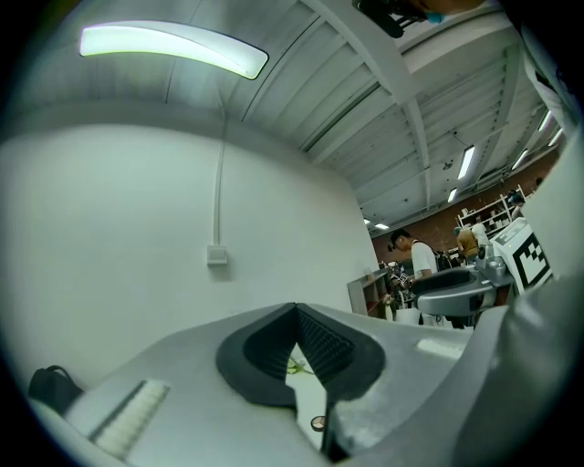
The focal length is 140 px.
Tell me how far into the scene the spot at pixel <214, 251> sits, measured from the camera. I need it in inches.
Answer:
21.9 inches
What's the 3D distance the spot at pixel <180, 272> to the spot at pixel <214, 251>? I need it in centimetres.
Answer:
17.5 centimetres
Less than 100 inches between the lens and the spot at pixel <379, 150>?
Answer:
yep
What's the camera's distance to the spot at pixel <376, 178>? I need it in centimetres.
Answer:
219.5 centimetres
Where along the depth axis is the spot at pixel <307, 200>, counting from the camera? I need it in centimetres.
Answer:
119.1 centimetres
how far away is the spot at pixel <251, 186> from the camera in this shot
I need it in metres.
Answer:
0.856 metres
